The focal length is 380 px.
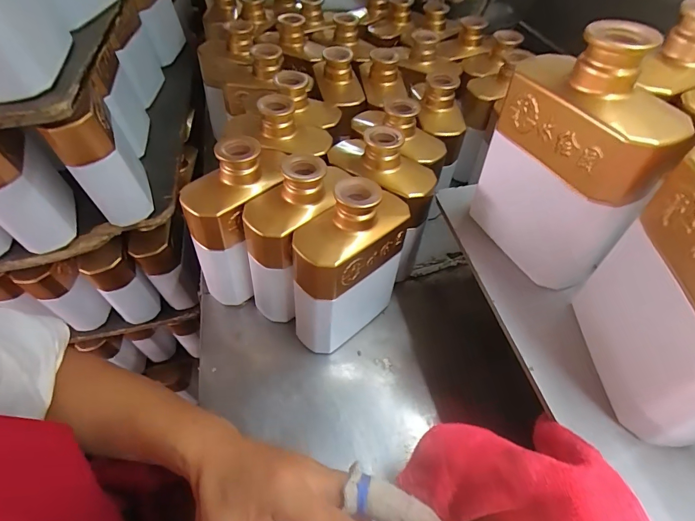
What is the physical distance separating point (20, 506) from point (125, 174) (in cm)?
31.9

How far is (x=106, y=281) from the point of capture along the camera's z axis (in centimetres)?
51.0

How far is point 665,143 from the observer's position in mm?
204

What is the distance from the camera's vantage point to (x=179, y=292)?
1.836ft

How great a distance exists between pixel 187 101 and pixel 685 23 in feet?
2.33

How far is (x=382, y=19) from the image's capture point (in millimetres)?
589

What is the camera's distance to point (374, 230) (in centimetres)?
30.6

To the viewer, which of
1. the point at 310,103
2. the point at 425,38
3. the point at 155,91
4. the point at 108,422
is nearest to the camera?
the point at 108,422

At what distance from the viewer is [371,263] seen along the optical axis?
32.6 cm

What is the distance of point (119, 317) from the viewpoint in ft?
1.86

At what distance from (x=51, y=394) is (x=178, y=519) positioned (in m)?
0.18

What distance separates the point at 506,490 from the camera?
0.21 m

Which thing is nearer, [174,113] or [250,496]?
[250,496]

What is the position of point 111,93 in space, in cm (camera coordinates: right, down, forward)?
(-30.1, -21.4, 48.8)

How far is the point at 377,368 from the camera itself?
377mm

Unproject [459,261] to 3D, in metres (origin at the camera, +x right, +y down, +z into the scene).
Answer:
(0.139, 0.002, 0.472)

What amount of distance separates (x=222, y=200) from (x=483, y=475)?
0.906 ft

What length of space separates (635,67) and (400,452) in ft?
1.05

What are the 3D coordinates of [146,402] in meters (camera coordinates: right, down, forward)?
(-0.156, 0.110, 0.297)

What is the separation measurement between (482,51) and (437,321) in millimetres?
390

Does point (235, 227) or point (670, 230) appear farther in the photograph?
point (235, 227)

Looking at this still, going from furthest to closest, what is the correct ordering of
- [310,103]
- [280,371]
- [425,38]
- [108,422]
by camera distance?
1. [425,38]
2. [310,103]
3. [280,371]
4. [108,422]

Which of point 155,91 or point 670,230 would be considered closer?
point 670,230
